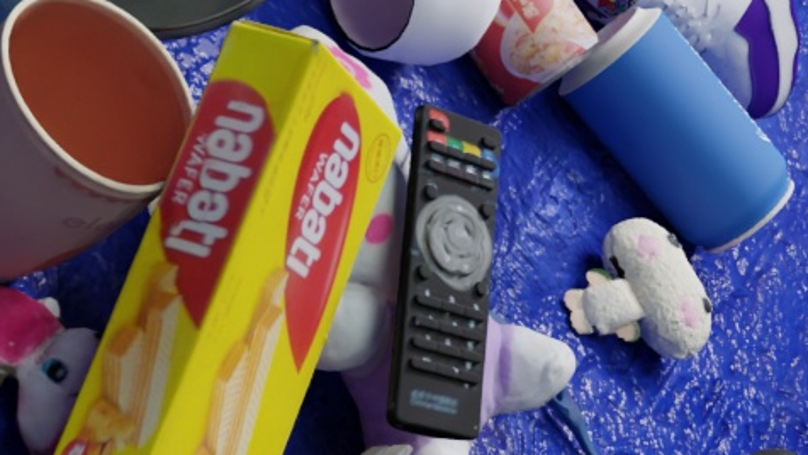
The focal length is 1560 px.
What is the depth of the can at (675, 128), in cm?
95.9
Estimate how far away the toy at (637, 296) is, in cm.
89.4
